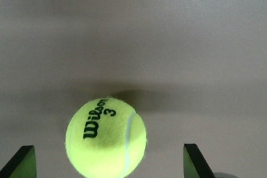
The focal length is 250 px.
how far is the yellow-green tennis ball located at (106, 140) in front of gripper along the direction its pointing ~23 millimeters
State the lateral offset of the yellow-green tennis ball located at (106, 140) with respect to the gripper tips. 4 millimeters left
